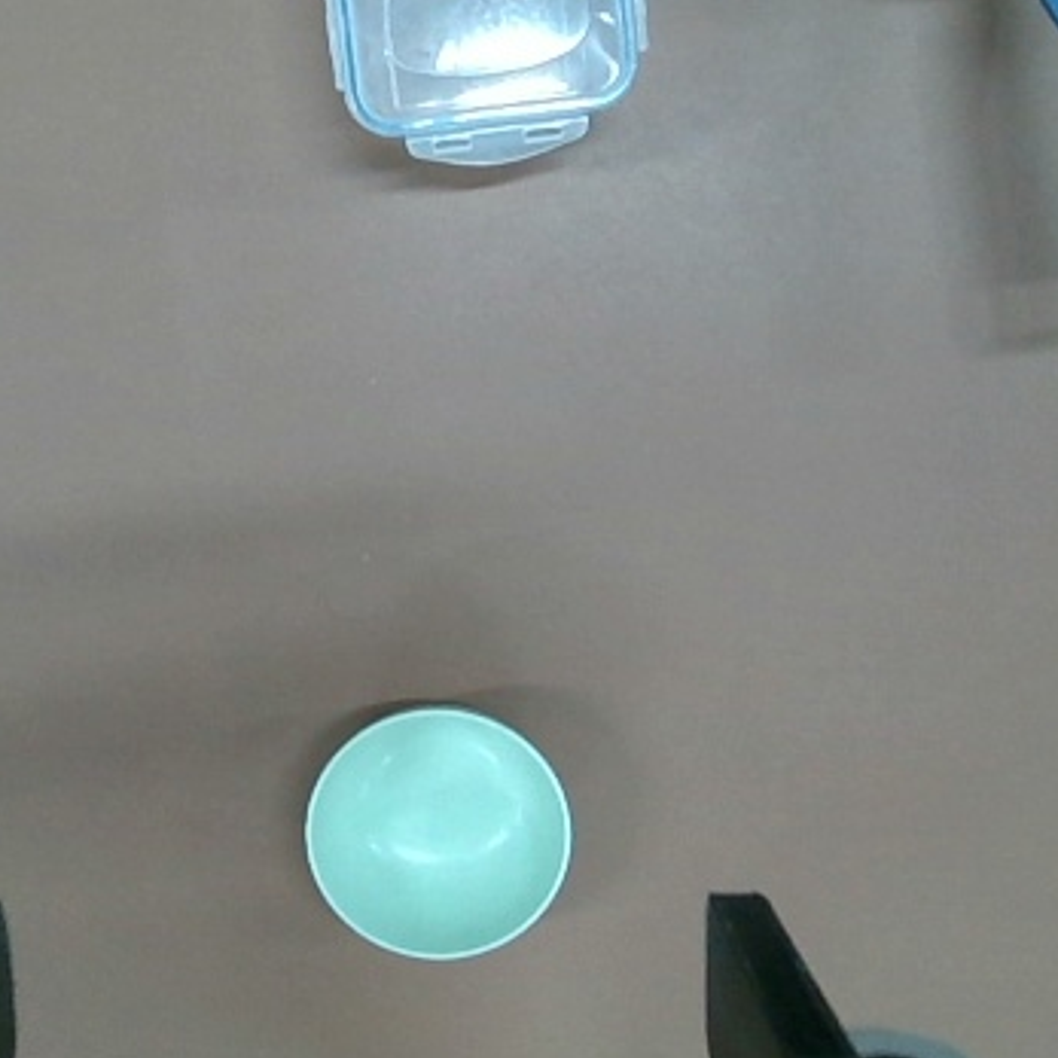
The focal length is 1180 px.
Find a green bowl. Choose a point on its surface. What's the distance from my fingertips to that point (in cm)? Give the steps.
Where the fingertips would meet: pixel (359, 919), depth ~ 16.4 cm
Green bowl: pixel (440, 821), depth ~ 64.5 cm
Ahead = object depth - fingertip depth = 64.5 - 16.4 = 48.1 cm
Right of the fingertips ~ 1.2 cm
Down from the fingertips ~ 12.2 cm
Straight-line distance = sqrt(ahead**2 + right**2 + down**2) = sqrt(48.1**2 + 1.2**2 + 12.2**2) = 49.6 cm
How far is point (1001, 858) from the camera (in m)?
0.645
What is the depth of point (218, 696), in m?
0.647
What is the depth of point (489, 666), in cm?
63.9
